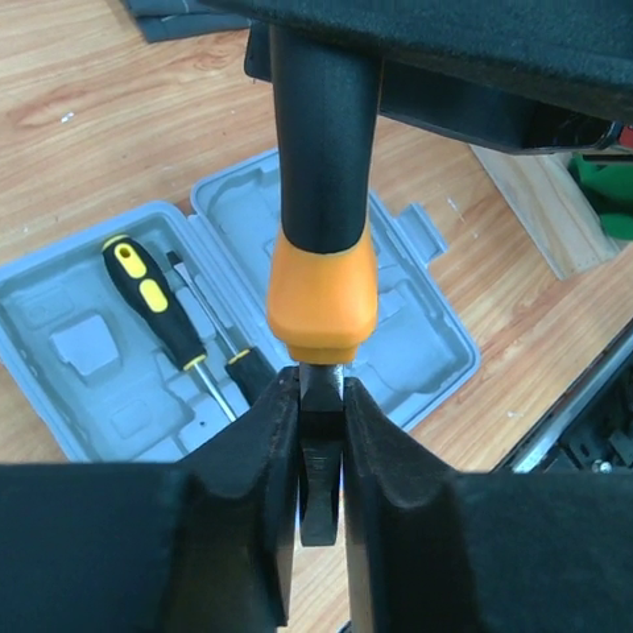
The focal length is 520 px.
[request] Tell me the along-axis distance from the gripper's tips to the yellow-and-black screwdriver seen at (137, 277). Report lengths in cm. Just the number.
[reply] 11.4
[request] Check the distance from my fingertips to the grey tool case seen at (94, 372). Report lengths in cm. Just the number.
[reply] 16.9
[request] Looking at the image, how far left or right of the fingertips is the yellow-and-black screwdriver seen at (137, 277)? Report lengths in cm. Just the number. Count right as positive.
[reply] -10.3
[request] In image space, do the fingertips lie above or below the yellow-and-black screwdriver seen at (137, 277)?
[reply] below
